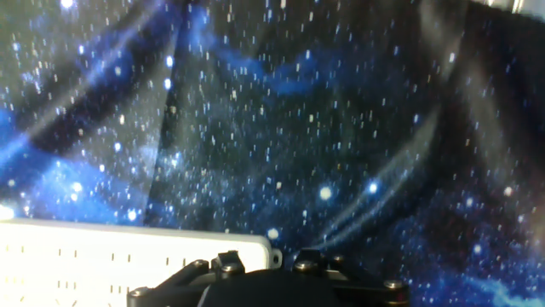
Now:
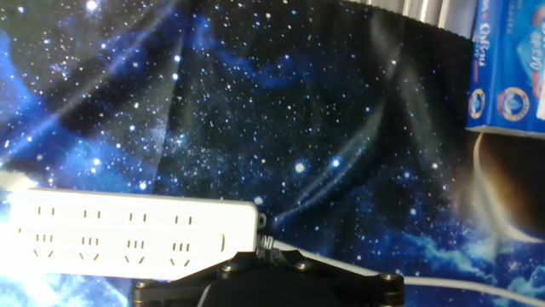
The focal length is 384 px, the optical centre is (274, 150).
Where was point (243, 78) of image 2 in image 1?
[252, 83]
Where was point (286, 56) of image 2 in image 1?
[307, 54]
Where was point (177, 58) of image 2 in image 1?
[170, 61]
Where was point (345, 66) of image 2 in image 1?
[385, 64]
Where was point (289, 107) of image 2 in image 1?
[311, 117]
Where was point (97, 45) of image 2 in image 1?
[74, 49]
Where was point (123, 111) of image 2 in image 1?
[107, 126]
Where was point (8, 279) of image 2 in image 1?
out of view
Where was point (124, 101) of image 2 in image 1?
[107, 114]
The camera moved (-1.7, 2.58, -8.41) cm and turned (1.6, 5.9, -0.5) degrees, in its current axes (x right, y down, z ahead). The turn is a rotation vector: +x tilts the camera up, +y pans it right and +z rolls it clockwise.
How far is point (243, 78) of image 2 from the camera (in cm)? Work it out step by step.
Same point in image 1: (252, 83)
Lens distortion: small
With the camera's turn undone = (252, 83) rotated by (-1.6, -5.9, 0.5) degrees = (213, 93)
Shift in x = 213 - 243 = -30 px
Pixels from centre = 213 - 274 = -61 px
Depth = (focal length * move right - pixels from centre * move ahead) / shift = (384 * (-1.7) - (-61) * (-8.41)) / (-30) = (-652.8 - 513.01) / (-30) = -1165.81 / (-30) = 38.9 cm
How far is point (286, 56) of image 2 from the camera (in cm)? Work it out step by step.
Same point in image 1: (307, 54)
Lens distortion: small
With the camera's turn undone = (307, 54) rotated by (-1.6, -5.9, 0.5) degrees = (268, 66)
Shift in x = 268 - 286 = -18 px
Pixels from centre = 268 - 274 = -6 px
Depth = (focal length * move right - pixels from centre * move ahead) / shift = (384 * (-1.7) - (-6) * (-8.41)) / (-18) = (-652.8 - 50.46) / (-18) = -703.26 / (-18) = 39.1 cm
